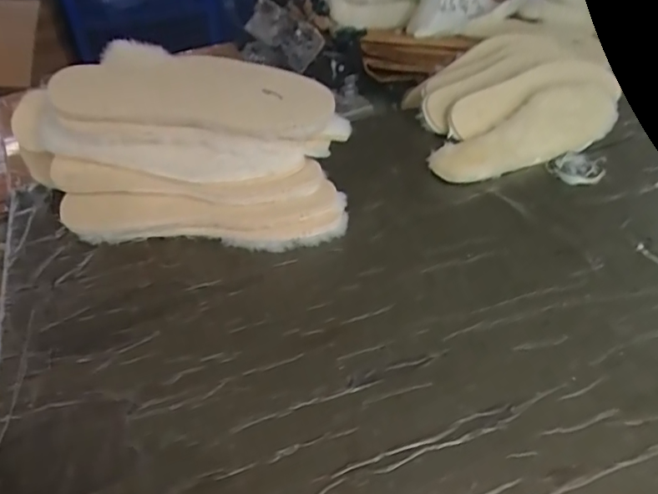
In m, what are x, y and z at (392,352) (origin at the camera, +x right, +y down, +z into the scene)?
(0.054, 0.090, 0.428)

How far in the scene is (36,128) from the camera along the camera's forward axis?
1.710 ft

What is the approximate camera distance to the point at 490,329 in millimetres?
448

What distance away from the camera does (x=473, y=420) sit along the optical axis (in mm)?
383

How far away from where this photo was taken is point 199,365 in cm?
41.5

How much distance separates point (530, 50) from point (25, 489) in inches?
30.98

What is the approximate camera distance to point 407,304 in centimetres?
46.5

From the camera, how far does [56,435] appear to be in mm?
366

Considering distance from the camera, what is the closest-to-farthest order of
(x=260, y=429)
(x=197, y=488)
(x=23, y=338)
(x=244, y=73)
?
(x=197, y=488), (x=260, y=429), (x=23, y=338), (x=244, y=73)

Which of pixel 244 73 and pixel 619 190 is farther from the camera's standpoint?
pixel 619 190

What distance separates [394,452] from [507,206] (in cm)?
32.3

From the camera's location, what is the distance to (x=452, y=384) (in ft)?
1.332

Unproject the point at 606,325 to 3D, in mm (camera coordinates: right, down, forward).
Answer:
(250, 71, 450)

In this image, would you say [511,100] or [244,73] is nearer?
[244,73]

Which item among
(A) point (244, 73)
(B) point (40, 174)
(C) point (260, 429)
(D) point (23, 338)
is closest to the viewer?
(C) point (260, 429)

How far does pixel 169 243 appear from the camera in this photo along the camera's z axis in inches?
20.71

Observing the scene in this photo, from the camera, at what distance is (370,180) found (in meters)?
0.586

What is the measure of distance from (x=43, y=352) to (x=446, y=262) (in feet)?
1.237

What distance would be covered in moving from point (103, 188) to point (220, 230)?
0.125m

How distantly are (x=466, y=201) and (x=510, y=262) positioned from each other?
104 millimetres

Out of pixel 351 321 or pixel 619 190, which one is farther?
pixel 619 190

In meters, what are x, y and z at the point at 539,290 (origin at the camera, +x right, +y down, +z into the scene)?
(0.200, 0.042, 0.478)

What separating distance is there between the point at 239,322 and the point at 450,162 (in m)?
0.320
